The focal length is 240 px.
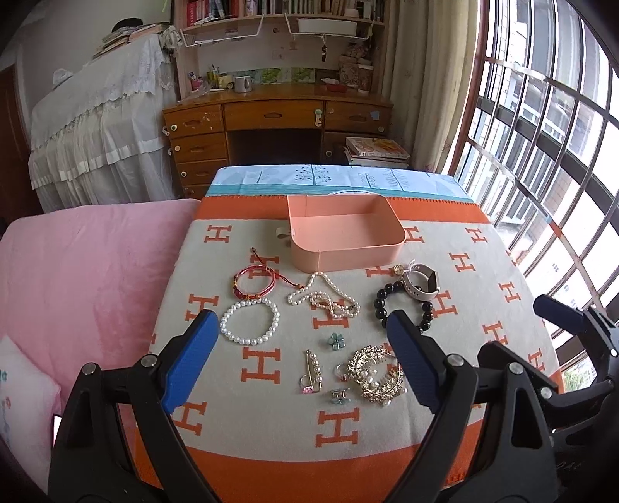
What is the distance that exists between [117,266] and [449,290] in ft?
2.499

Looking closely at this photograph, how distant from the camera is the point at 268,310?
1.011ft

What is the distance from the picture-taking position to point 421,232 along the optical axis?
1.381ft

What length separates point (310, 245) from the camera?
0.389m

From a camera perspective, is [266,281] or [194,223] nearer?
[266,281]

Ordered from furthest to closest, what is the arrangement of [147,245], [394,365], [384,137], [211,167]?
[211,167] > [384,137] > [147,245] > [394,365]

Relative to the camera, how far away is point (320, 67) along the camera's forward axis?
127.4 centimetres

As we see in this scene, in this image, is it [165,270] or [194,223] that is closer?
[194,223]

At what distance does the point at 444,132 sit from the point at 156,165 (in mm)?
1435

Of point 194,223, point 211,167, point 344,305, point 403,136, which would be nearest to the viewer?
point 344,305

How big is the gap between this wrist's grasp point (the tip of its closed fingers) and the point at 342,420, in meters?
0.185

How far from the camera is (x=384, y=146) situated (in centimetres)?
96.1

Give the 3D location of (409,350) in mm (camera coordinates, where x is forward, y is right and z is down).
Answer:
(87, 45, 46)

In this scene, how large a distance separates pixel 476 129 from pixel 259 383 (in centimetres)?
112.5

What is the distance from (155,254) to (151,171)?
2.860 feet

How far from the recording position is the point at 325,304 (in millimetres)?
317

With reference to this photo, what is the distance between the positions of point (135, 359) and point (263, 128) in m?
1.107

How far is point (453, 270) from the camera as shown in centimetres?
35.4

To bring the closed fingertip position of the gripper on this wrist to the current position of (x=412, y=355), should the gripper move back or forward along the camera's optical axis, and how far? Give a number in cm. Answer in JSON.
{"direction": "back", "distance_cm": 4.7}

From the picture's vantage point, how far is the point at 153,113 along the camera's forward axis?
991 millimetres

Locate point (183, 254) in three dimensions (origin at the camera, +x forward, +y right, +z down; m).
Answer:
(0.373, -0.207, 0.019)

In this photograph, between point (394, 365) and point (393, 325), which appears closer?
point (393, 325)

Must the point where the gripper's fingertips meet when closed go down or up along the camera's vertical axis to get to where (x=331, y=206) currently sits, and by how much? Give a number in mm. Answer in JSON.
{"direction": "up", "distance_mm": 101}

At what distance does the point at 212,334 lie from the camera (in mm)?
104

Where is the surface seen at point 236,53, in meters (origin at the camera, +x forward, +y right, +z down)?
(1.166, -0.447, -1.263)

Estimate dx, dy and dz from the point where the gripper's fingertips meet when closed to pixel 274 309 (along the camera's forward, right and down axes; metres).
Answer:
(0.174, -0.039, 0.054)

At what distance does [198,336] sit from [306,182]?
47.7 cm
